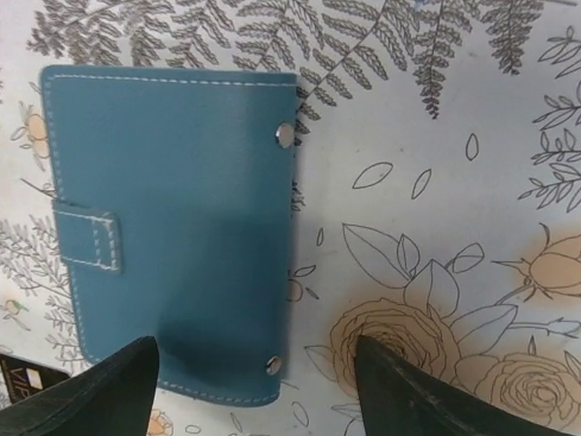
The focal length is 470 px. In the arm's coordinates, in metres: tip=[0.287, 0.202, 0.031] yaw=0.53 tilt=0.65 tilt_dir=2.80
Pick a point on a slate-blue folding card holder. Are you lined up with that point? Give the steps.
Slate-blue folding card holder: at (172, 168)
Where the gripper would land if lowered vertically: (255, 348)
Error right in the image ≈ -0.022 m
Error up in the image ≈ 0.056 m
Image right, in the arm's axes = (cos(yaw), sin(yaw)) = (cos(0.53), sin(0.53)) = (0.863, 0.506)
Image up, in the arm's axes = (-sin(yaw), cos(yaw)) = (-0.506, 0.863)
Move = error right * image right + error up * image up = -0.022 * (0.863, 0.506) + 0.056 * (-0.506, 0.863) = (-0.047, 0.037) m
Goal = tip + move = (0.287, 0.202) + (-0.047, 0.037) = (0.240, 0.239) m
Distance to move = sqrt((-0.047)^2 + 0.037^2) = 0.060 m
Lined up (within 0.02 m)? 0.060 >= 0.02, so no
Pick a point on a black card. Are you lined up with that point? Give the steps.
Black card: at (27, 377)
Where the gripper would land if lowered vertically: (255, 348)
Error right in the image ≈ -0.140 m
Error up in the image ≈ -0.061 m
Image right, in the arm's axes = (cos(yaw), sin(yaw)) = (cos(0.53), sin(0.53)) = (0.863, 0.506)
Image up, in the arm's axes = (-sin(yaw), cos(yaw)) = (-0.506, 0.863)
Move = error right * image right + error up * image up = -0.140 * (0.863, 0.506) + (-0.061) * (-0.506, 0.863) = (-0.090, -0.123) m
Goal = tip + move = (0.287, 0.202) + (-0.090, -0.123) = (0.197, 0.079) m
Distance to move = sqrt((-0.090)^2 + (-0.123)^2) = 0.152 m
Lined up (within 0.02 m)? 0.152 >= 0.02, so no
